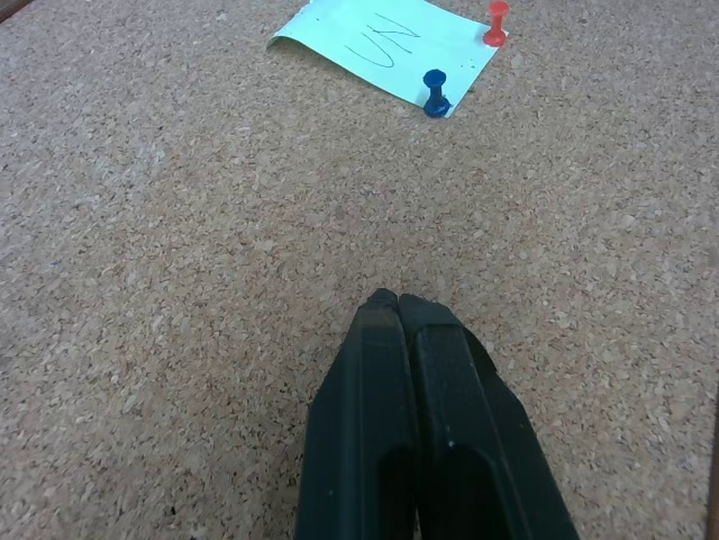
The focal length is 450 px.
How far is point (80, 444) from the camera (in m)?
0.097
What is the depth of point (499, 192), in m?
0.126
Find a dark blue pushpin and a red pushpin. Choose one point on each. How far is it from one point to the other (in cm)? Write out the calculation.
Dark blue pushpin: at (438, 106), depth ≈ 14.0 cm
Red pushpin: at (495, 36), depth ≈ 15.8 cm
Gap in the image plane ≈ 4.0 cm
Depth gap = 15.8 - 14.0 = 1.8 cm
Straight-line distance = √(gap in the image plane² + depth gap²) = √(4.0² + 1.8²) = 4.4 cm
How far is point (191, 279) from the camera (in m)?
0.115
